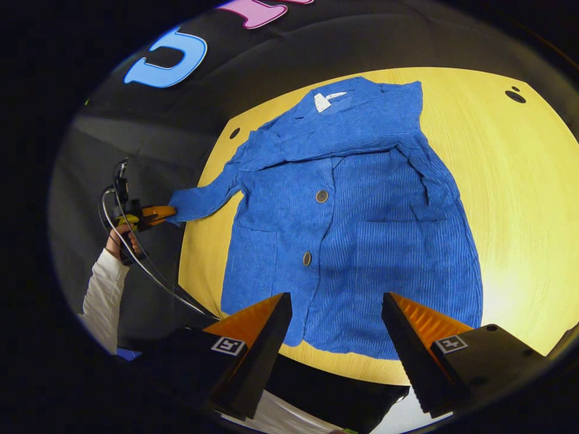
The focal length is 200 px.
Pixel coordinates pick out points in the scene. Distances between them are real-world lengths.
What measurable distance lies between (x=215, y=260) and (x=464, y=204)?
57.4 centimetres

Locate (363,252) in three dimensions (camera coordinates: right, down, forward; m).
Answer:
(0.097, 0.055, 0.239)

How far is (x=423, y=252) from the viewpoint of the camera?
19.0 centimetres

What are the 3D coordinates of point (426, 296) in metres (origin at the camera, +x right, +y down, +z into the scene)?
(0.161, 0.112, 0.171)

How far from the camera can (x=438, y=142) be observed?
0.216m

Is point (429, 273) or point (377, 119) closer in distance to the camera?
point (429, 273)

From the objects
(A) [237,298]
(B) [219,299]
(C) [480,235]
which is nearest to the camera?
(C) [480,235]

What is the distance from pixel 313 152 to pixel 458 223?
0.908ft

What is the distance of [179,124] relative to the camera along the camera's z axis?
680mm

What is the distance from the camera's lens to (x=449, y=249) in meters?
0.169

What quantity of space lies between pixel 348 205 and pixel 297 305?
193 mm

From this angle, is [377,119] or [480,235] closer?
[480,235]

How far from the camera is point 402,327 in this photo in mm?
81

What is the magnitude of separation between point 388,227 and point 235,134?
659mm

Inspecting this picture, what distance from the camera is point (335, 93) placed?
383 mm

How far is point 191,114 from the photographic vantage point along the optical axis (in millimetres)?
632

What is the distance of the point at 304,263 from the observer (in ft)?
0.934

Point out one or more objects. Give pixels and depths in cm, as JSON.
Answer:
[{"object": "jacket", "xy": [356, 241], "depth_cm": 24.8}]
